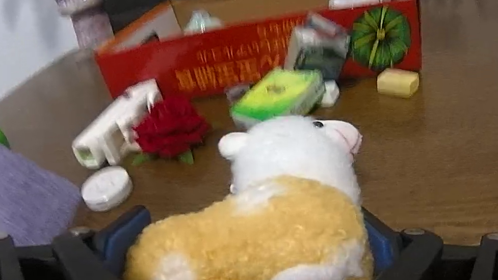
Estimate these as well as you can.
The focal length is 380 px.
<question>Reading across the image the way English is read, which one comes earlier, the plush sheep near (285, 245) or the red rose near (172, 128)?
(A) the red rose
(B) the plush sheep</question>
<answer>(A) the red rose</answer>
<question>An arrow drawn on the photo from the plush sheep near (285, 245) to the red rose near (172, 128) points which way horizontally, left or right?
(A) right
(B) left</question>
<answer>(B) left</answer>
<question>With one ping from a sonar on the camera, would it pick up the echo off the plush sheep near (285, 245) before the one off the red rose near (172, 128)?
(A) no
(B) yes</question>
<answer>(B) yes</answer>
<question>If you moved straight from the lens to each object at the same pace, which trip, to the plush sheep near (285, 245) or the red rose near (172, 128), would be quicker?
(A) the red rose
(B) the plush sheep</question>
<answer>(B) the plush sheep</answer>
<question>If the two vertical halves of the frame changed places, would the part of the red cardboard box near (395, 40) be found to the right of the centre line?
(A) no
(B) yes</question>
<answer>(A) no</answer>
